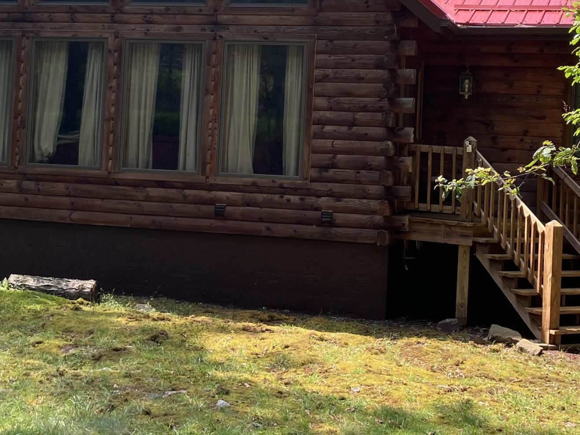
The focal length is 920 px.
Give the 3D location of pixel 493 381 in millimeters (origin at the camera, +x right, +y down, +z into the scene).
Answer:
(1791, 1428, 8133)

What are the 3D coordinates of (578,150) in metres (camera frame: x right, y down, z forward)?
(2.21, -0.51, 6.89)

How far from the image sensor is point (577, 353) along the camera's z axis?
9500mm

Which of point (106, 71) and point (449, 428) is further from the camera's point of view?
point (106, 71)

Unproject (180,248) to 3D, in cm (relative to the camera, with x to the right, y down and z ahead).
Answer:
(-135, 36, 1174)

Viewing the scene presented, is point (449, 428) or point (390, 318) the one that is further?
point (390, 318)

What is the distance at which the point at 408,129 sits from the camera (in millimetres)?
10771

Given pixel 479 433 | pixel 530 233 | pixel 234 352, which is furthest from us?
pixel 530 233

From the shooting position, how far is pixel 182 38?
1154 cm

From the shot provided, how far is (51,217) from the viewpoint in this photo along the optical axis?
1218 centimetres

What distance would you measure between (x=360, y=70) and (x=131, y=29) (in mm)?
3085

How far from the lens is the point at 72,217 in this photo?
12.1 meters

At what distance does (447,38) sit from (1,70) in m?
5.94

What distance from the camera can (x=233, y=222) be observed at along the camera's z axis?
11.4 metres

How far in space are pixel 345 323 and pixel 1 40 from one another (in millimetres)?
5941

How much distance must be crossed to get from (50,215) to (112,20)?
2636 mm

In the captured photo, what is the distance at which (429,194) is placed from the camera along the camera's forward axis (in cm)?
1053

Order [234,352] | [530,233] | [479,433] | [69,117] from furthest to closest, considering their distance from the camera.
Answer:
[69,117], [530,233], [234,352], [479,433]

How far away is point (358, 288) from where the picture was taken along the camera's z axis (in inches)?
435

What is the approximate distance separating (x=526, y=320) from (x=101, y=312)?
4652 millimetres

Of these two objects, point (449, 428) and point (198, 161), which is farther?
point (198, 161)

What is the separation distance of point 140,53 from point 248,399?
6016 millimetres

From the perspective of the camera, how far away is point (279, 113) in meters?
11.3
